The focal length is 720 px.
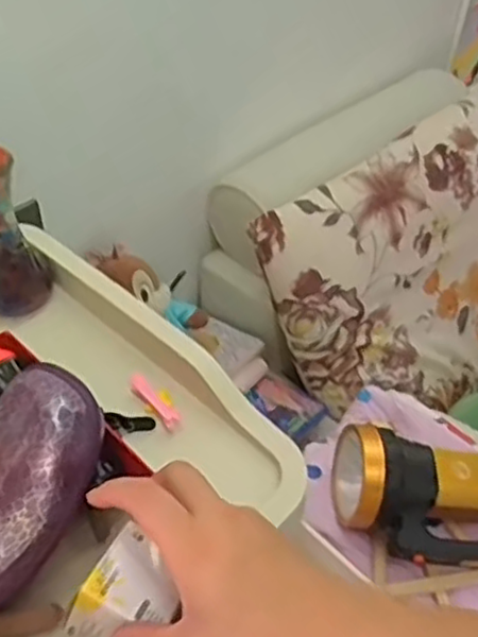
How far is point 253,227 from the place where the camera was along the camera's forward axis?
0.923 m

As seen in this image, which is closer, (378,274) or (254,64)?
(378,274)

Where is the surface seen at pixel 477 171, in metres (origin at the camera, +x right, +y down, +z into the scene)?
(0.365, -0.225, 1.068)

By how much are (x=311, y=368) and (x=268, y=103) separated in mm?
545

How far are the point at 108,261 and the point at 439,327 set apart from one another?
52.1 centimetres

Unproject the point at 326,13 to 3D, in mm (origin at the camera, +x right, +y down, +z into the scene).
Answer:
(141, -494, 1134)

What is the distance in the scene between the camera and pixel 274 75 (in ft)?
4.122

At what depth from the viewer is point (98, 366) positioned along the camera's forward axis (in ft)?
2.151

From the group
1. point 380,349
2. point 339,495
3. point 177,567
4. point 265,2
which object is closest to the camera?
point 177,567

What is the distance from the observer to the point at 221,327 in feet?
3.676

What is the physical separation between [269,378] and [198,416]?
478 millimetres

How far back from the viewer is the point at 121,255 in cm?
92.6

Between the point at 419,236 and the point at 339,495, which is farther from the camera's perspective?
the point at 419,236

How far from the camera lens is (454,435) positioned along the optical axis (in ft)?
2.710

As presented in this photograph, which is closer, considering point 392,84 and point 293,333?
point 293,333

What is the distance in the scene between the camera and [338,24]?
45.06 inches

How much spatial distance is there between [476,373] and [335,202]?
439mm

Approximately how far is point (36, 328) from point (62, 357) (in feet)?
0.117

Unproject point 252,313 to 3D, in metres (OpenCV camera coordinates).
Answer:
(0.021, -0.008, 1.098)

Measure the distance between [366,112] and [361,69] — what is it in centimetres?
7.4

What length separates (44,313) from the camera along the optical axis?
2.196 feet

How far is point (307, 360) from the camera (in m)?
1.002

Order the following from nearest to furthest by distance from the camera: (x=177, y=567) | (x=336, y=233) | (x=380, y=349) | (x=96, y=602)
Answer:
(x=177, y=567), (x=96, y=602), (x=336, y=233), (x=380, y=349)
